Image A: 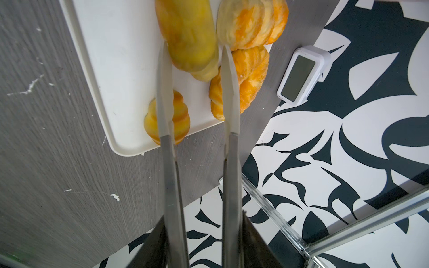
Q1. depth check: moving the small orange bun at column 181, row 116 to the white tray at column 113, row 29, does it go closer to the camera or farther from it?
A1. Closer

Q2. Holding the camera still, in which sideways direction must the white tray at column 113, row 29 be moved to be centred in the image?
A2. Right

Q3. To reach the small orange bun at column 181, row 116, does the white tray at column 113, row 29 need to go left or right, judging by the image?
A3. Right

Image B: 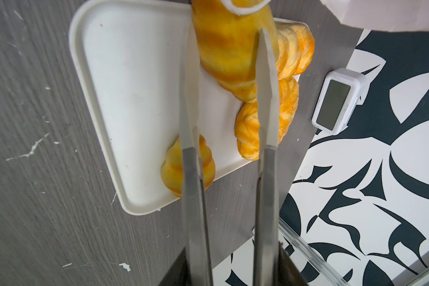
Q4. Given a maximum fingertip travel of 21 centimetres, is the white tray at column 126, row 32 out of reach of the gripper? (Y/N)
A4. N

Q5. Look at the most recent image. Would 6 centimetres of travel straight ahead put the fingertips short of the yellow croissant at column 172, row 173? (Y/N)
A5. Y

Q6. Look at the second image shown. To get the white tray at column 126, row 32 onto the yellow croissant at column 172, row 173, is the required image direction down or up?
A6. Down

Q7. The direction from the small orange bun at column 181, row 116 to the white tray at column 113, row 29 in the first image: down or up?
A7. Up

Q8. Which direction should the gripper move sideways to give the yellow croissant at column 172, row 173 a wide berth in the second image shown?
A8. Right

